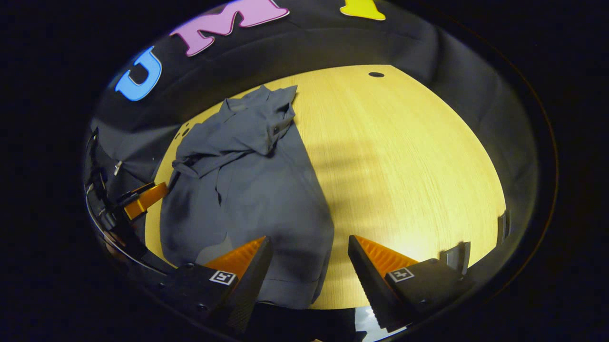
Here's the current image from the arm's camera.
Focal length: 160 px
<question>Now find how far the spot at 211,147 is from the spot at 275,101.
A) 0.224 meters
B) 0.128 meters
C) 0.393 meters
D) 0.073 meters</question>
<answer>A</answer>
<question>Compared with the shirt at pixel 252,185, is the table at pixel 404,166 farther from the camera?
A) Yes
B) No</question>
<answer>B</answer>
<question>Distance from camera: which is greater, the spot at 373,221 or the spot at 289,141?
A) the spot at 289,141
B) the spot at 373,221</question>
<answer>A</answer>
